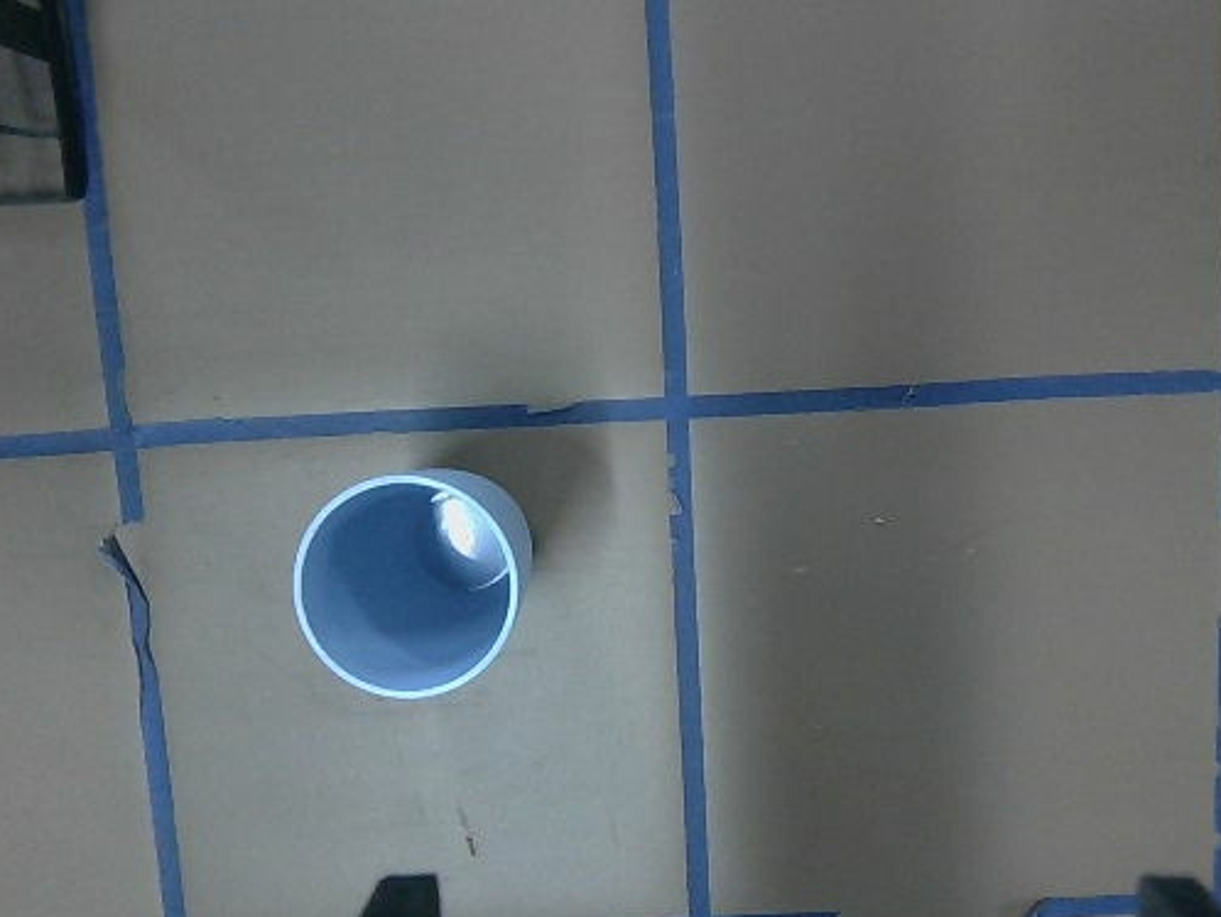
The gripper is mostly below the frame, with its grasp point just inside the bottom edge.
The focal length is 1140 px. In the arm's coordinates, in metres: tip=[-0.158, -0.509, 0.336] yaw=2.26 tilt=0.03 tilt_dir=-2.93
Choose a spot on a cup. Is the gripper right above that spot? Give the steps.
Cup: pixel (408, 589)
Spot straight below the gripper: (713, 560)
Offset right in the picture ≈ -0.130 m
Offset up in the picture ≈ -0.007 m
Picture right, in the arm's axes = (cos(yaw), sin(yaw)) = (cos(2.26), sin(2.26)) = (-0.636, 0.772)
Picture up, in the arm's axes = (-sin(yaw), cos(yaw)) = (-0.772, -0.636)
Move = offset right × picture right + offset up × picture up = -0.130 × (-0.636, 0.772) + (-0.007) × (-0.772, -0.636) = (0.088, -0.096) m
Goal = tip + move = (-0.158, -0.509) + (0.088, -0.096) = (-0.070, -0.605) m
Length of the move = √(0.088² + (-0.096)²) = 0.130 m
Lined up (within 0.02 m)? 0.130 ≥ 0.02, so no
